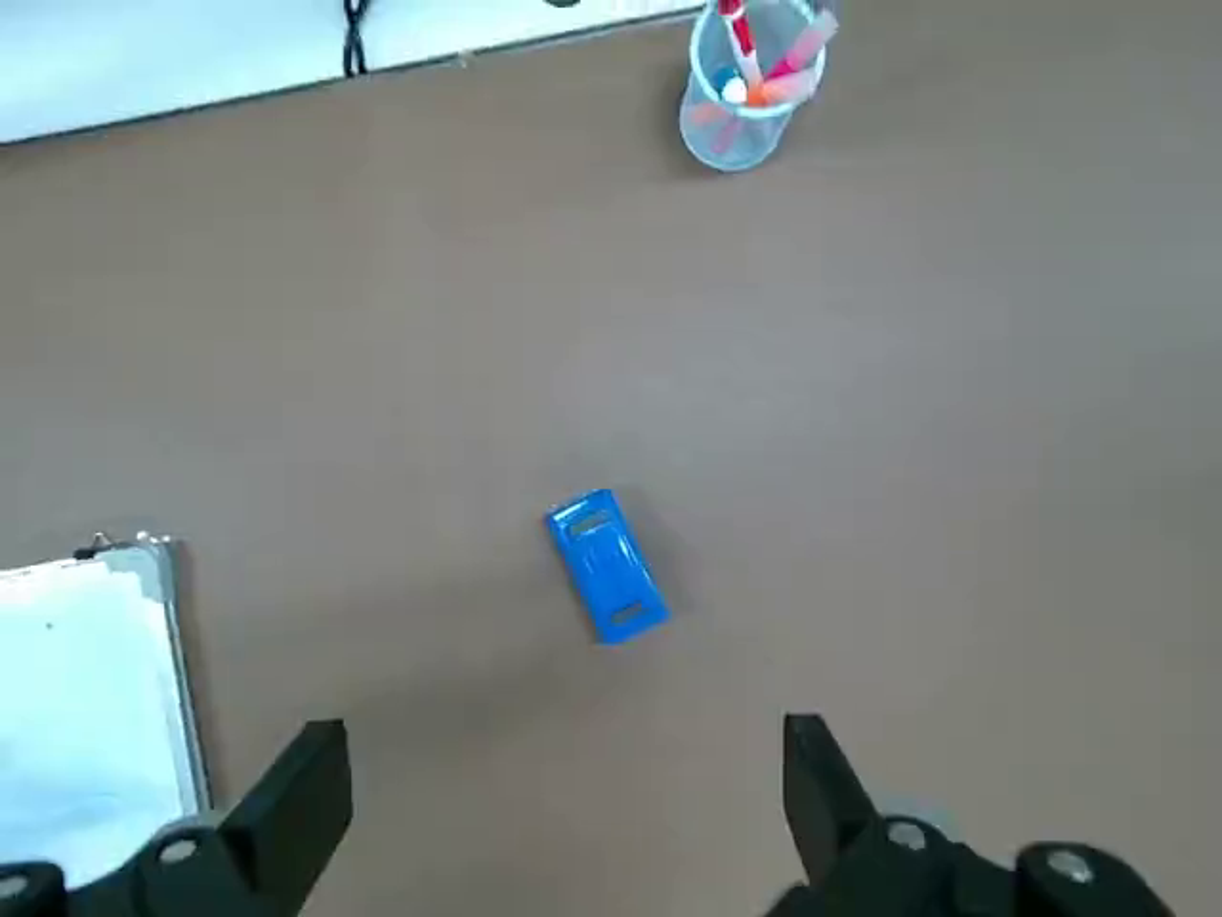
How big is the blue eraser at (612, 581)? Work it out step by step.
Physical size: about 10.9 cm
Edge pixels: (574, 498), (637, 634)
Size in the image = sqrt((637 - 574)^2 + (634 - 498)^2) = 150 px
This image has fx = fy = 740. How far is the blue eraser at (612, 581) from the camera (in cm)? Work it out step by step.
Depth = focal length * physical size / size in the image = 740 * 10.9 / 150 = 53.8 cm
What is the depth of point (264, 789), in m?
0.114
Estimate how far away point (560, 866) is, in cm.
57.0
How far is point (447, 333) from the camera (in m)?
0.576
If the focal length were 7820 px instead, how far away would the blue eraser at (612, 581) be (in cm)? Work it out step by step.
Depth = focal length * physical size / size in the image = 7820 * 10.9 / 150 = 568.3 cm
